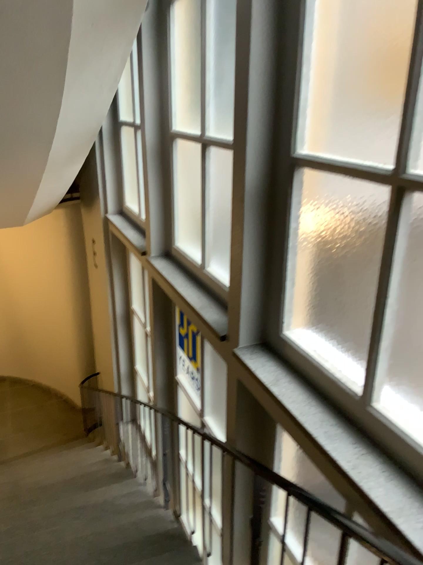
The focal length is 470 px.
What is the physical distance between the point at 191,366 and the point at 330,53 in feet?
8.03

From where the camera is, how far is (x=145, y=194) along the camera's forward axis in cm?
380

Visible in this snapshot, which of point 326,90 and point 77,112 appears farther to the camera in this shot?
point 77,112

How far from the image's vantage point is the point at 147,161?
3.67m

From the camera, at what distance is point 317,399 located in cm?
204

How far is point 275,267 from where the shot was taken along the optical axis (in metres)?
2.27

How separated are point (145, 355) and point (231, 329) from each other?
2213mm

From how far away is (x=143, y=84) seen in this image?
3459mm

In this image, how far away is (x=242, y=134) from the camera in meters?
2.09

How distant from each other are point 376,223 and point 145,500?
10.7 ft

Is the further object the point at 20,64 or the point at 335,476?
the point at 20,64

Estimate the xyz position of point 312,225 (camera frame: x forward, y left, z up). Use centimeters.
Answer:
(218, -48, 24)

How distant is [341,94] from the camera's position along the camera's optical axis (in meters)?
2.04

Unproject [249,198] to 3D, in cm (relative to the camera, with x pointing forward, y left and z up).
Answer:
(218, -18, 36)

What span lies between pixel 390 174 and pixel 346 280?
47 cm

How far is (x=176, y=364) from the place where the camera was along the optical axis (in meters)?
4.03

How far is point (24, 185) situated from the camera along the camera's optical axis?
4156 millimetres

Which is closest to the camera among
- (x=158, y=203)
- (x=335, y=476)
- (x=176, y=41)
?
(x=335, y=476)

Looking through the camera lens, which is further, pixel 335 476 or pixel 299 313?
pixel 299 313

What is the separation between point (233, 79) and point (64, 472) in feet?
14.3

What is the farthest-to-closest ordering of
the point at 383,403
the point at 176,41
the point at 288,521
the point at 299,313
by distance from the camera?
the point at 176,41
the point at 288,521
the point at 299,313
the point at 383,403

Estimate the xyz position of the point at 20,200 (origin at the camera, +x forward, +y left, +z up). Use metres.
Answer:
(4.51, 1.84, 0.73)

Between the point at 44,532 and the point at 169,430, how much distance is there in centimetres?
125
